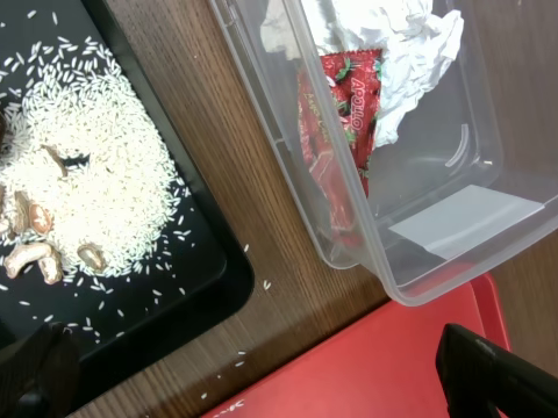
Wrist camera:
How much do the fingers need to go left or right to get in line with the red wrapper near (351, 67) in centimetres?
The off-center distance of the red wrapper near (351, 67) from the gripper centerline is 6.3 cm right.
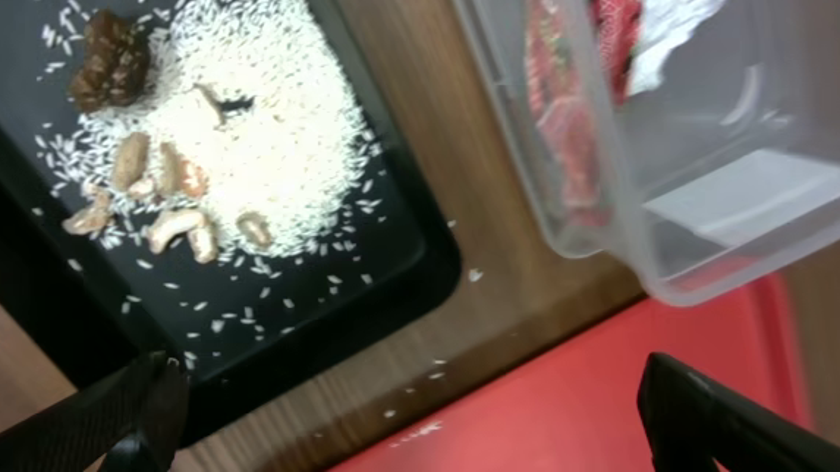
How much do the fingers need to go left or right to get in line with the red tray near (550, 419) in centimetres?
The off-center distance of the red tray near (550, 419) from the gripper centerline is 9.4 cm right.
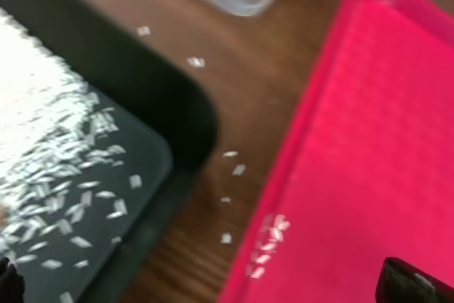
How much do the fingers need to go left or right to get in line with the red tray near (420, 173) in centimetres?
The off-center distance of the red tray near (420, 173) from the gripper centerline is 14.5 cm right.
